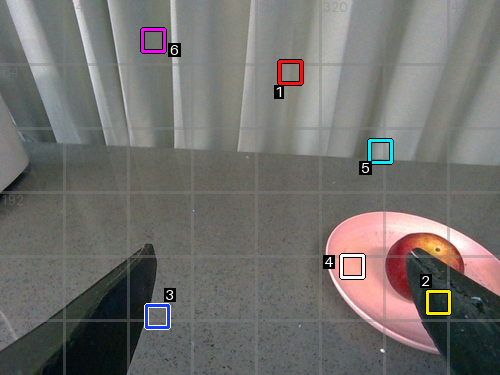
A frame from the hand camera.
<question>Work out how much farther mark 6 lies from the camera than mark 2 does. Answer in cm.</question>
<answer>54.3 cm</answer>
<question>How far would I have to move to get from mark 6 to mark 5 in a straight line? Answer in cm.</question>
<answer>54.1 cm</answer>
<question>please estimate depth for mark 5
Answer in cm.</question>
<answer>70.4 cm</answer>
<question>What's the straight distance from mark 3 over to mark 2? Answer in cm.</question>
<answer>33.0 cm</answer>
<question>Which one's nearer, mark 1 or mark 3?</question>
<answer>mark 3</answer>
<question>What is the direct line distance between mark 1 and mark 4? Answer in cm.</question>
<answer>41.7 cm</answer>
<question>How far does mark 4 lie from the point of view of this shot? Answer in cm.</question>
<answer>41.8 cm</answer>
